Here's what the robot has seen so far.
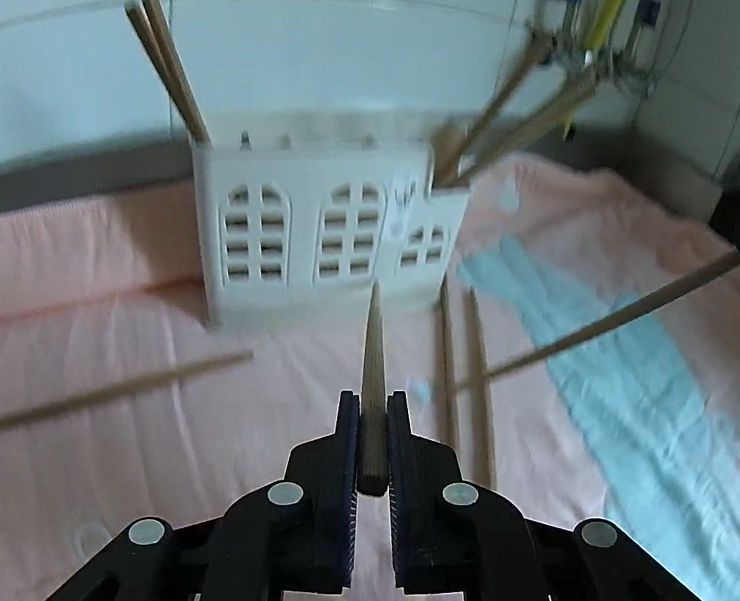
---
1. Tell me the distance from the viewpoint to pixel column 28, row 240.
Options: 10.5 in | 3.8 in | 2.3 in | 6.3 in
10.5 in
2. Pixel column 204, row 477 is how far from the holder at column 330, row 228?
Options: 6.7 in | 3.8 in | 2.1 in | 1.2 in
6.7 in
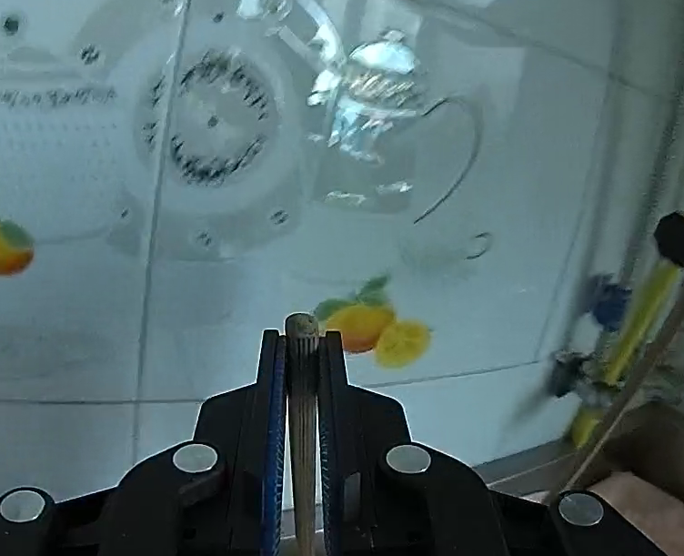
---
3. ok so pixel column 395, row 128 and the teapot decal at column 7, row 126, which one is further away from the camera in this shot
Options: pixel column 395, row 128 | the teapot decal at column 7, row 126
pixel column 395, row 128
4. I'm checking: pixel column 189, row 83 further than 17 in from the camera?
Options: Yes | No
No
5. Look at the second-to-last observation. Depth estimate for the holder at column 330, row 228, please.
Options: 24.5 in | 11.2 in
11.2 in
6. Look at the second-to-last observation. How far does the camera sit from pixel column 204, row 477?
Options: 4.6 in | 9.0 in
9.0 in
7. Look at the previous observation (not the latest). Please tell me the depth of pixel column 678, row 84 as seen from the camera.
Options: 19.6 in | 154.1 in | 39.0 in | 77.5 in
19.6 in
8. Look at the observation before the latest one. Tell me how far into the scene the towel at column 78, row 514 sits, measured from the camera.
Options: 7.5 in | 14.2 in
7.5 in
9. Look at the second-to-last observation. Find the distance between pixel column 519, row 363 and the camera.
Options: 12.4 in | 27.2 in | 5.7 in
12.4 in
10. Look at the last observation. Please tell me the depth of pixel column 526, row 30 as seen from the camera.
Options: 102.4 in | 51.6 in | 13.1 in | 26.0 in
13.1 in
